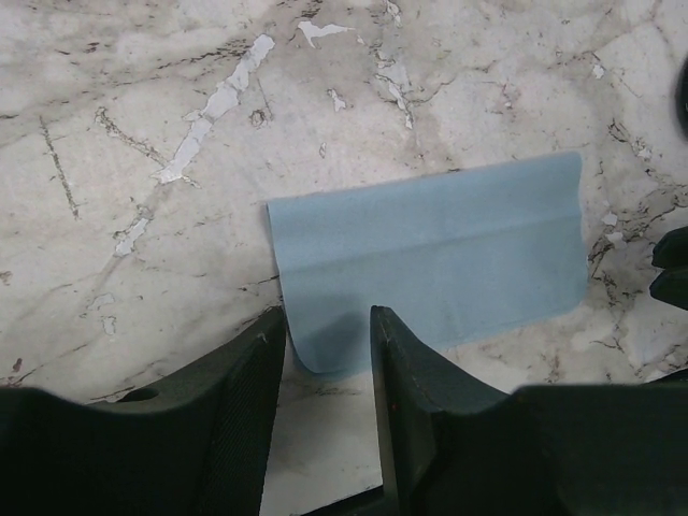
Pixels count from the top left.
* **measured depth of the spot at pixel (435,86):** 167 mm
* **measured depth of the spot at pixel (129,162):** 136 mm
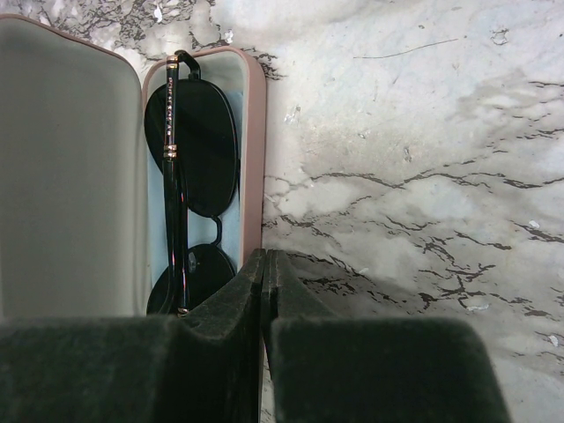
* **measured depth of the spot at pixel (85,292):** 159 mm
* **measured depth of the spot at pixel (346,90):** 133 mm
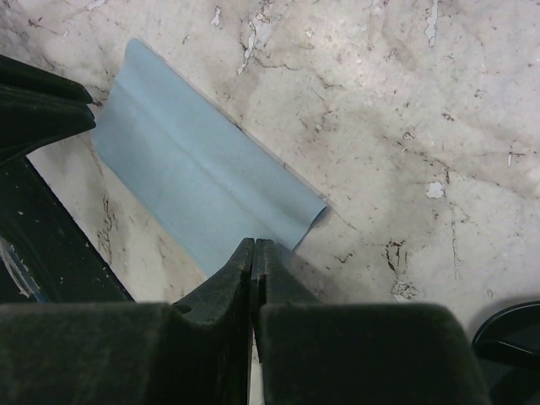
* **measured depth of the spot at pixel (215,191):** 163 mm
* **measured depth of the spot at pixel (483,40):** 114 mm
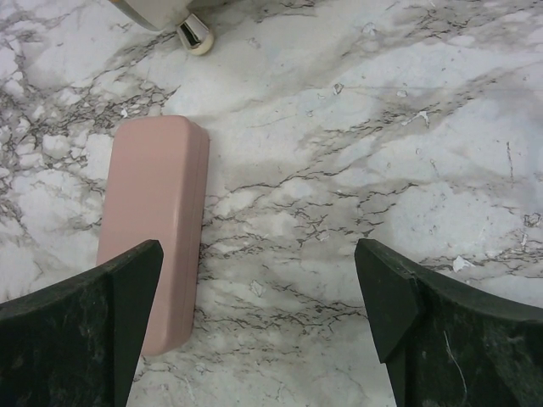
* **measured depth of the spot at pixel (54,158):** 310 mm
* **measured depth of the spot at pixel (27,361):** 68 mm
